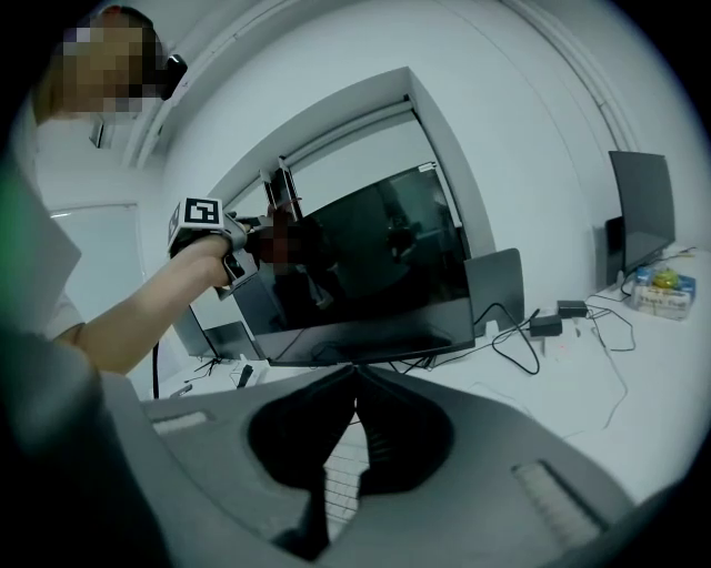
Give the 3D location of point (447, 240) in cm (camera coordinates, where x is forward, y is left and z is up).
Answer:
(25.8, -15.4, 7.1)

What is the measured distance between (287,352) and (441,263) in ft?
1.529

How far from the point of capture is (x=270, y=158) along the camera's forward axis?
27.76 inches

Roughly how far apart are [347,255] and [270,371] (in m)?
0.676

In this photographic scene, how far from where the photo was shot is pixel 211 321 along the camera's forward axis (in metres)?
1.224

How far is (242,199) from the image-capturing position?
2.782 feet

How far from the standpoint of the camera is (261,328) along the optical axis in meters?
0.460

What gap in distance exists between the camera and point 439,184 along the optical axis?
0.236 m

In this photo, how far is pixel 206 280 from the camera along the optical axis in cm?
18.5

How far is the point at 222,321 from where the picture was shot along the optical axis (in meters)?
1.156

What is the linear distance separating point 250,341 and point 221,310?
63.8 cm

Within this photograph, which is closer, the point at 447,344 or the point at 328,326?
the point at 447,344

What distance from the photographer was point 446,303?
0.944ft

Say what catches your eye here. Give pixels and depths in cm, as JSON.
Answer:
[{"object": "wide black flat-screen computer monitor", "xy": [367, 266], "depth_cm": 31.1}]

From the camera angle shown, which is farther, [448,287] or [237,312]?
[237,312]

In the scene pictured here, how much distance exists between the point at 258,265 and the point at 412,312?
321 mm

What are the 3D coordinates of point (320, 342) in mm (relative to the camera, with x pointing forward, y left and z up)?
(401, 89, -150)

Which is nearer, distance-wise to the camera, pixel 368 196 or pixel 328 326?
pixel 368 196
